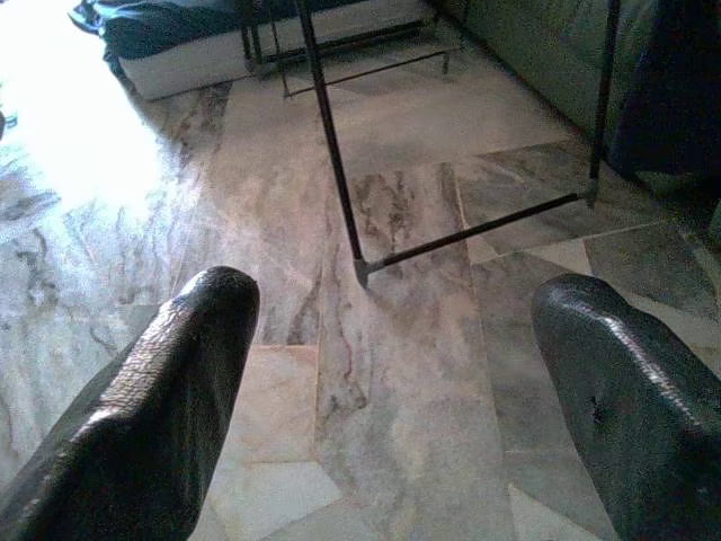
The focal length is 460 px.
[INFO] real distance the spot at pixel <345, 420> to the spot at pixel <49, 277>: 678 mm
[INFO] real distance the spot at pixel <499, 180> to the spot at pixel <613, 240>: 275 mm
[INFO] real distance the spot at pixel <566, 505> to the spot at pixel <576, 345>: 736 mm
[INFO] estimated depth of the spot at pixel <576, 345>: 83 mm
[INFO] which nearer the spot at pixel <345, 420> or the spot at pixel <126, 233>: The spot at pixel <345, 420>
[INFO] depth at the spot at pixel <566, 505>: 681 mm
